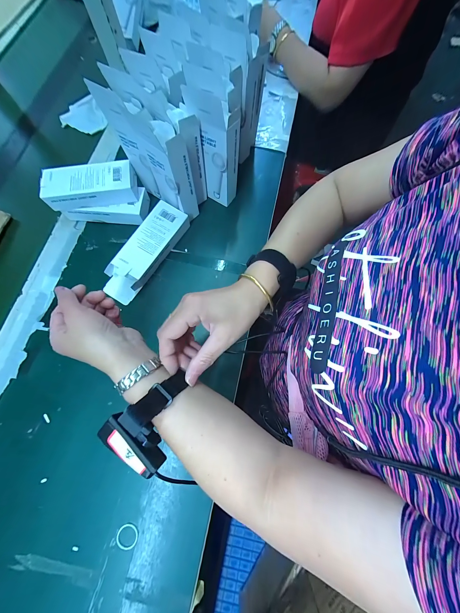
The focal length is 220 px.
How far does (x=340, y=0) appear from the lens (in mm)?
479

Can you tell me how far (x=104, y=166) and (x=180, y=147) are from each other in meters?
0.181

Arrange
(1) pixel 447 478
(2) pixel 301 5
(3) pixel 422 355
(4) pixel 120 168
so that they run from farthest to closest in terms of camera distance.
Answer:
(2) pixel 301 5 > (4) pixel 120 168 > (3) pixel 422 355 > (1) pixel 447 478

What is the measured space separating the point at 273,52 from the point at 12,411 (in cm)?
96.5

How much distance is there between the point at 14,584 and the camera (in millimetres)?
317

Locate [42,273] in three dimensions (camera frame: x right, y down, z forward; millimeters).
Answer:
(-376, -67, 448)

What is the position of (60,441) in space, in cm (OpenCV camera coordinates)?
(-27.9, 22.1, 36.7)

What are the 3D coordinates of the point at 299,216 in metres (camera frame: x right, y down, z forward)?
(0.098, -0.128, 0.318)

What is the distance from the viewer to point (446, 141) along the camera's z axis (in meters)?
0.191

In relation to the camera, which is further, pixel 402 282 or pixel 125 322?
pixel 125 322

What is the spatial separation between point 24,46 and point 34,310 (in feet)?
4.139

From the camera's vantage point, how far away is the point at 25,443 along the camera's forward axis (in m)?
0.364

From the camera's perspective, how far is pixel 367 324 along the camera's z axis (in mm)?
173

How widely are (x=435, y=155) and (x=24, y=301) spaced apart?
2.074 ft

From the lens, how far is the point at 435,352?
5.27 inches

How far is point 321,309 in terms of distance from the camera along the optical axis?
21.7 cm

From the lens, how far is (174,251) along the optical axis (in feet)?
1.523

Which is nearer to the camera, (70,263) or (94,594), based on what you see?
(94,594)

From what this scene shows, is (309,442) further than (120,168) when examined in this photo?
No

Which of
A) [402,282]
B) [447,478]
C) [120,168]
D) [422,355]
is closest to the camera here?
[447,478]

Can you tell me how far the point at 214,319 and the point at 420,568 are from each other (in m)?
0.212

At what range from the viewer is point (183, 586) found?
31.8 centimetres

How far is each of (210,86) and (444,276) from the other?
397 millimetres
